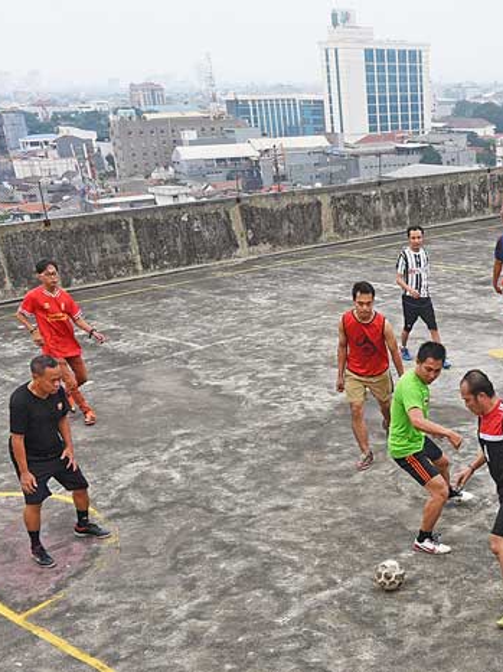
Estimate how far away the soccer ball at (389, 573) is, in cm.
542.6
